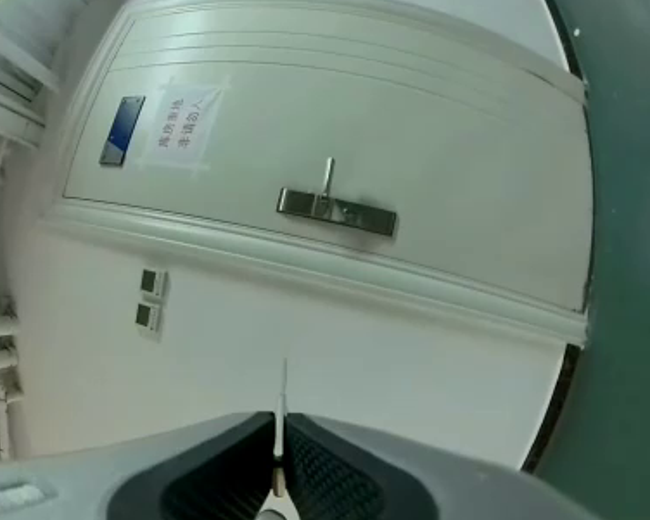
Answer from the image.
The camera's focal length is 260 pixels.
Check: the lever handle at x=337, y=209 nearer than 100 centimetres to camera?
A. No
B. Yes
B
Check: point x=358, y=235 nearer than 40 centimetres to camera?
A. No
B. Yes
A
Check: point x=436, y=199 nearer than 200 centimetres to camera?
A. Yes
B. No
A
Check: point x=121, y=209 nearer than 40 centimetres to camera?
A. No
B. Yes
A
